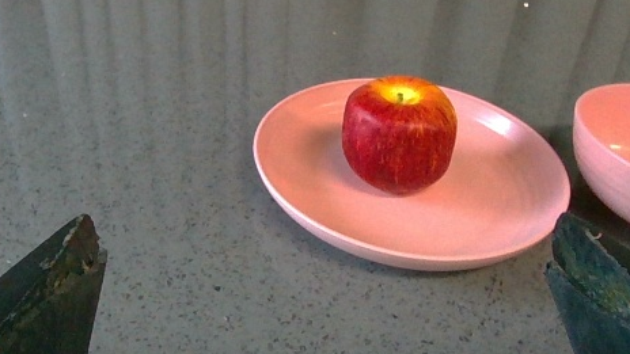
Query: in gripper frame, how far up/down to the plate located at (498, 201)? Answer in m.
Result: 0.147 m down.
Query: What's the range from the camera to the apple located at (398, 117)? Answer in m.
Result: 0.305 m.
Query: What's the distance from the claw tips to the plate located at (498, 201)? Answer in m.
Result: 0.271 m.
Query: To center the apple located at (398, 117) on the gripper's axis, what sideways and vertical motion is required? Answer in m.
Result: 0.065 m to the right; 0.088 m down.
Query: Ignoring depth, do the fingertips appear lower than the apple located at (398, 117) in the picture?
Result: Yes.
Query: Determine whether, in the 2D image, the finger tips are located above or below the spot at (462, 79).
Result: Below.
